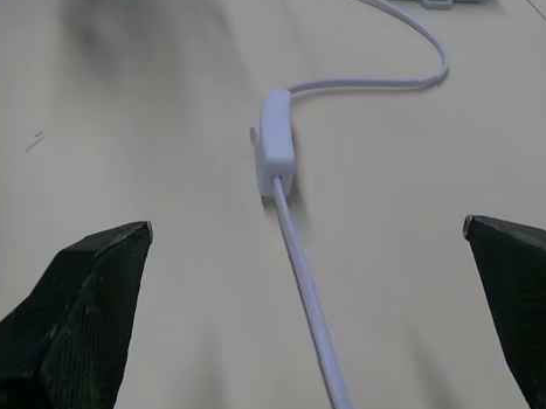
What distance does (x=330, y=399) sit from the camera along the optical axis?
17.2 centimetres

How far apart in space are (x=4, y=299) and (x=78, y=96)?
12.1 centimetres

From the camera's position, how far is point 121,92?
25.6 cm

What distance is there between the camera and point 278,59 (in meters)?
0.290

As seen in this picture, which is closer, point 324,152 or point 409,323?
point 409,323

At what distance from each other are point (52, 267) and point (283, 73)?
0.760 feet

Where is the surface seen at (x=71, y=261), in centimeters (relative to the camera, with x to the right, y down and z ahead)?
(-3.3, 0.9, 7.4)

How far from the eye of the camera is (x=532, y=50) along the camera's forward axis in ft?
1.070

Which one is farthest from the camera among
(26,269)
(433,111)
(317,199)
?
(433,111)

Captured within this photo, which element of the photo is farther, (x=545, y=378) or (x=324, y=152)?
(x=324, y=152)

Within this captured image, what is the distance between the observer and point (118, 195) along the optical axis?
0.215 metres

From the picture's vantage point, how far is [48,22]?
28.8cm

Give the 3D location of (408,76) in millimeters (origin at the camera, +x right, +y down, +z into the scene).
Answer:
(86, -82, 292)

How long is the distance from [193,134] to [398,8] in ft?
0.628

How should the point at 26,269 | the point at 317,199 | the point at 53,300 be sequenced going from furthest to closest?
the point at 317,199, the point at 26,269, the point at 53,300

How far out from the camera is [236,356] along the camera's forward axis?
0.582 feet

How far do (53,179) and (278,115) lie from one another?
11.3cm

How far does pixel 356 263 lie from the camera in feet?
0.684

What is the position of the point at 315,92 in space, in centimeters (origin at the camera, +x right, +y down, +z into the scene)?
(2.5, -6.7, 27.4)

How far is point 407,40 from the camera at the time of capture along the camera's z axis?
317 millimetres

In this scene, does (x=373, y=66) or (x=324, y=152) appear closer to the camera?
(x=324, y=152)

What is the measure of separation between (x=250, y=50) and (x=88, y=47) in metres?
0.100

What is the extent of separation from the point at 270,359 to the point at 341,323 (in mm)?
33
